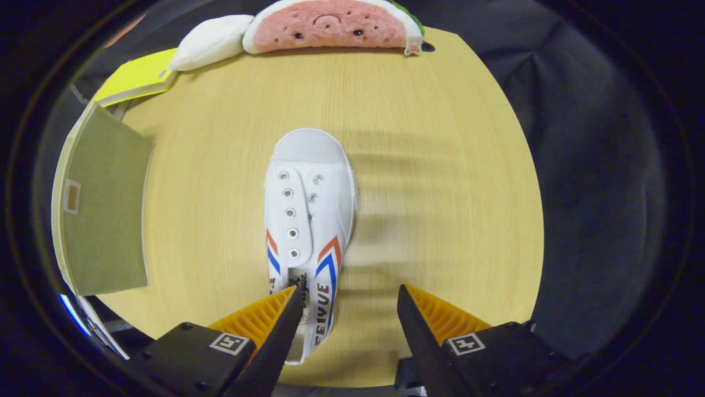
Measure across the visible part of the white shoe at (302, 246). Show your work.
True size ≈ 6.6 cm
Edges: (265, 246), (345, 246)
Size in the image = 345 - 265 = 80 px
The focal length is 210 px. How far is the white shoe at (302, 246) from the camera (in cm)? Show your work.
Depth = focal length · true size / size in the image = 210 · 6.6 / 80 = 17.3 cm
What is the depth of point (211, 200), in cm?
20.2
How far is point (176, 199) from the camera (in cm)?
20.0
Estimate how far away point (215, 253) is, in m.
0.193
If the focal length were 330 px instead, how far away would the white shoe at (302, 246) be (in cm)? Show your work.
Depth = focal length · true size / size in the image = 330 · 6.6 / 80 = 27.2 cm
